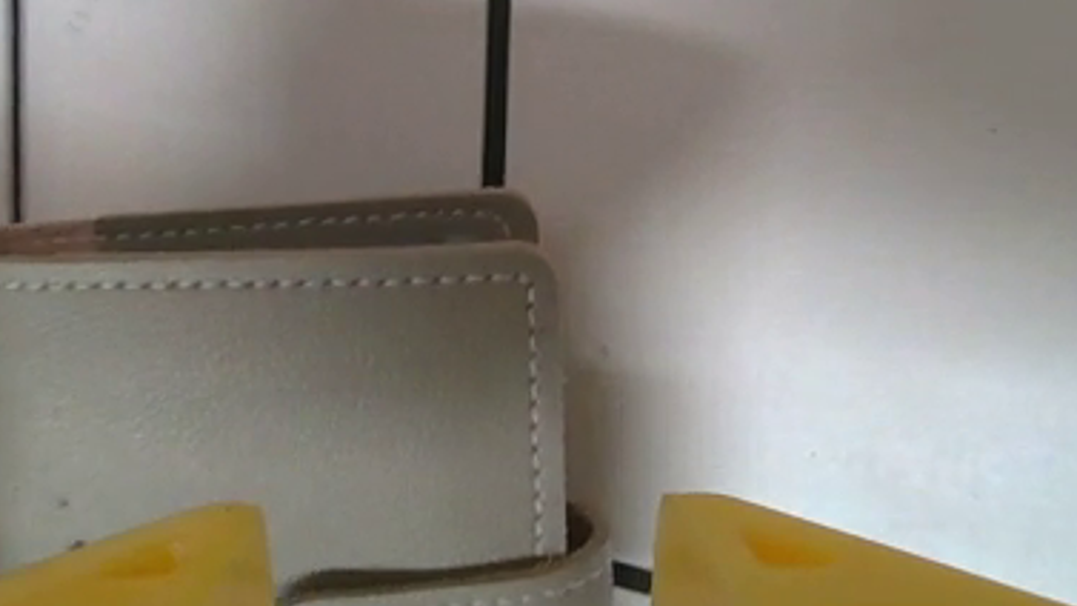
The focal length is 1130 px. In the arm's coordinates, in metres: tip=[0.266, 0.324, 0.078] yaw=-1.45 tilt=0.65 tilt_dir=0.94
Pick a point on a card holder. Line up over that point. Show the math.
Card holder: at (344, 364)
Going straight down, the gripper lands at: (704, 372)
Error right in the image ~ -0.028 m
Error up in the image ~ 0.008 m
Image right, in the arm's axes = (cos(yaw), sin(yaw)) = (cos(-1.45), sin(-1.45)) = (0.121, -0.993)
Image up, in the arm's axes = (-sin(yaw), cos(yaw)) = (0.993, 0.121)
Move = error right * image right + error up * image up = -0.028 * (0.121, -0.993) + 0.008 * (0.993, 0.121) = (0.005, 0.029) m
Target = tip + move = (0.266, 0.324) + (0.005, 0.029) = (0.271, 0.353) m
Length of the move = sqrt(0.005**2 + 0.029**2) = 0.029 m
Lined up before the move (within 0.02 m)? 0.029 >= 0.02, so no
